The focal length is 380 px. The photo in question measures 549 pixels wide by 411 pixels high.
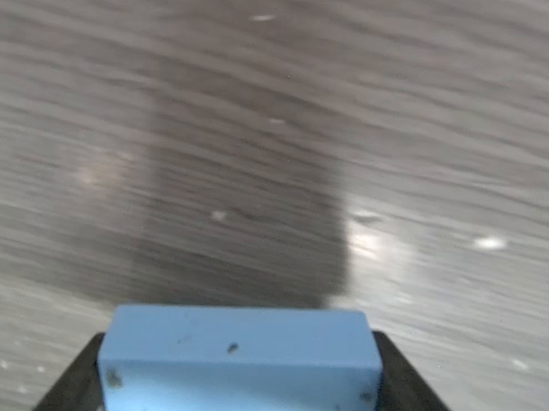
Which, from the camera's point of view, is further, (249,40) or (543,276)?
(543,276)

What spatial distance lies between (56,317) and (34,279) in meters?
0.013

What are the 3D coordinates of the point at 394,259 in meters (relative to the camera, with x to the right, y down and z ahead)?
(0.032, 0.013, 0.109)

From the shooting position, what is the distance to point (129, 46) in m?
0.074

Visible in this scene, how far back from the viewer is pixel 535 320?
0.125 m

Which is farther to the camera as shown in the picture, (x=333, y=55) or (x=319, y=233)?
(x=319, y=233)

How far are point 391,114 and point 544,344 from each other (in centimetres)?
8.9

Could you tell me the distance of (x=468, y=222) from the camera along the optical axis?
0.347ft

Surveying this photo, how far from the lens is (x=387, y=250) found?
4.23 inches

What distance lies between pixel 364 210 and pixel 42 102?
82 millimetres

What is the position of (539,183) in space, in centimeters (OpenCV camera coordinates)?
(6.5, -0.6, 10.2)

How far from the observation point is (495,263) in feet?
0.371

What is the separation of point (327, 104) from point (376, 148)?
0.054 ft

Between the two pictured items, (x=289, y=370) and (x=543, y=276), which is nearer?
(x=289, y=370)

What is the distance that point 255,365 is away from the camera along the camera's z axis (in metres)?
0.080

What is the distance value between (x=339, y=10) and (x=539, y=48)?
4.5cm

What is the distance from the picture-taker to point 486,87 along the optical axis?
88 millimetres

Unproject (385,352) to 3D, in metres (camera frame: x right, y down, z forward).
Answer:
(0.022, 0.027, 0.086)

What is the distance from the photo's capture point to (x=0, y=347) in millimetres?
111

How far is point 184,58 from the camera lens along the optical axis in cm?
7.7
